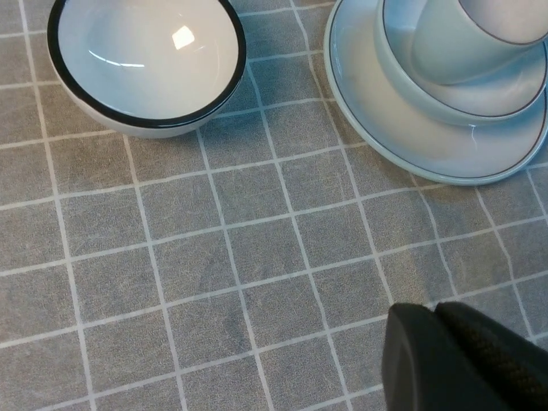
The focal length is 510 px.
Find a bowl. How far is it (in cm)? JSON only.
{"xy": [147, 55], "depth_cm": 32.5}
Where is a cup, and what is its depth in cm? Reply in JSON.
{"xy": [474, 33], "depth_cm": 30.5}
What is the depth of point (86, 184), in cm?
31.9
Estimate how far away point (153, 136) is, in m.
0.30
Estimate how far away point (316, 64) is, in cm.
37.9
